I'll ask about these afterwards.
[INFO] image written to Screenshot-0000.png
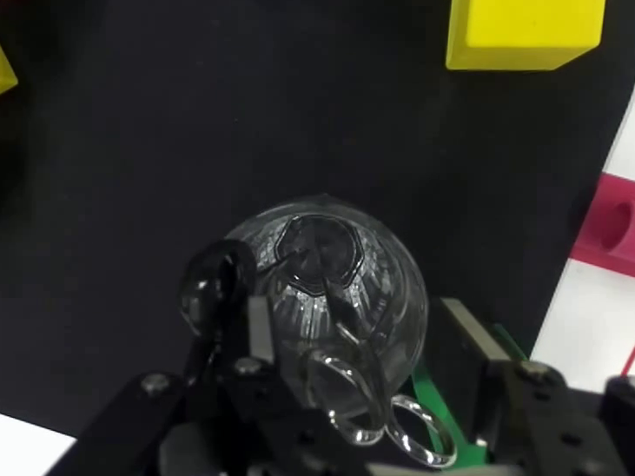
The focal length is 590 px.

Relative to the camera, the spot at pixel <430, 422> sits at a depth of 30 centimeters.
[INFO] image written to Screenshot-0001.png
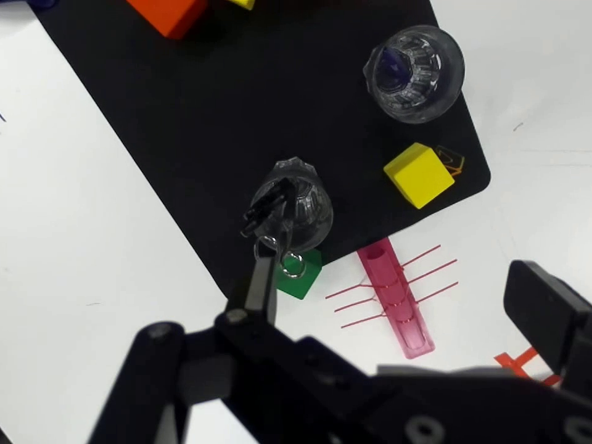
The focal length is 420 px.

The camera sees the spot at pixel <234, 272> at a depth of 55 centimeters.
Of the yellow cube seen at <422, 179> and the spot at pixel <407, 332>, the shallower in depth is the yellow cube seen at <422, 179>.
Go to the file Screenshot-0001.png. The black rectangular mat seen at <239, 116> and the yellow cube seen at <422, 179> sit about 22 centimeters from each other.
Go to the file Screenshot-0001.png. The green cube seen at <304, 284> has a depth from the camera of 50 centimeters.
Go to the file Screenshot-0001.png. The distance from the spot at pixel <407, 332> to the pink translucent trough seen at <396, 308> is 4 centimeters.
